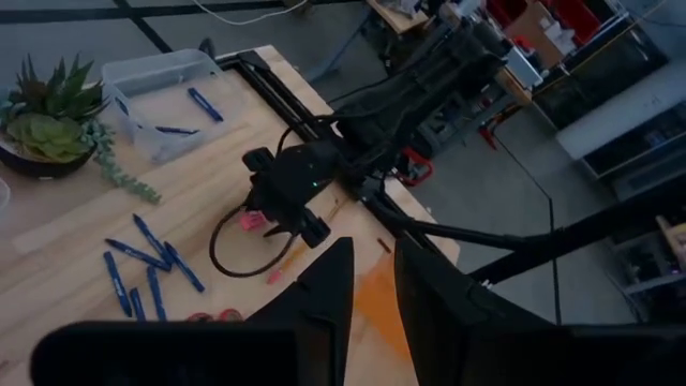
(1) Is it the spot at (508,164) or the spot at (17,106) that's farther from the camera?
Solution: the spot at (508,164)
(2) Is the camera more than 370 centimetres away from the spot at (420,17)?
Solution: no
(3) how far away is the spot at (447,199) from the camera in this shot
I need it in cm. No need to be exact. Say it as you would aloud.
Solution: three hundred two centimetres
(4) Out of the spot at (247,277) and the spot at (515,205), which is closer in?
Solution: the spot at (247,277)
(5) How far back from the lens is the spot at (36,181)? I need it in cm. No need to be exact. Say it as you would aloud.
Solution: forty-three centimetres
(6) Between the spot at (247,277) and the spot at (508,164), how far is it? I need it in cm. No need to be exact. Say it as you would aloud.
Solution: four hundred sixty-six centimetres
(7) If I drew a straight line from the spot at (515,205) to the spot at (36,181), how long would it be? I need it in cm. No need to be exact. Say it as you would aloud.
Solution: four hundred nineteen centimetres
